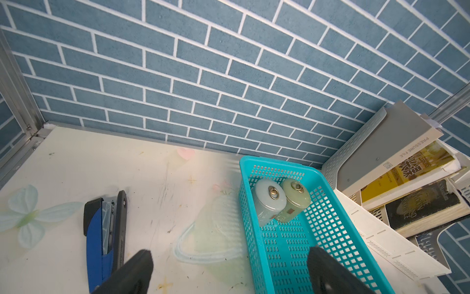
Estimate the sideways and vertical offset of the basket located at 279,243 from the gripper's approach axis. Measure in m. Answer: In the gripper's own frame, pointing the fingers straight at the basket located at 279,243 calls for a shift of 0.123 m to the right and 0.270 m down.
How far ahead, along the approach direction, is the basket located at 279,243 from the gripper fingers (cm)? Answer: Only counting the approach direction, the basket located at 279,243 is forward of the fingertip plane by 20.9 cm.
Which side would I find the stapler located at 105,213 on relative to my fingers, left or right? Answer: From the hand's current position, the stapler located at 105,213 is to the left.
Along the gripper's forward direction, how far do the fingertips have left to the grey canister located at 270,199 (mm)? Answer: The fingertips would draw even with the grey canister located at 270,199 after a forward move of 218 mm.
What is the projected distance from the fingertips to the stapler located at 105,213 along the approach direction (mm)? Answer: Measured along the approach axis, the fingertips are short of the stapler located at 105,213 by 162 mm.
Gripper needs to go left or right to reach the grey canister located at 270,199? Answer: Measured against the claw, the grey canister located at 270,199 lies right.
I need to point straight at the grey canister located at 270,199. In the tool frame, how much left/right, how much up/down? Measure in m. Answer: To center the grey canister located at 270,199 on the tool axis, the gripper moves 0.087 m to the right and 0.149 m down.
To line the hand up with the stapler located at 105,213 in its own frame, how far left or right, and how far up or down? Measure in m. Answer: Aligning the claw with the stapler located at 105,213 in the gripper's own frame takes 0.227 m to the left and 0.132 m down.
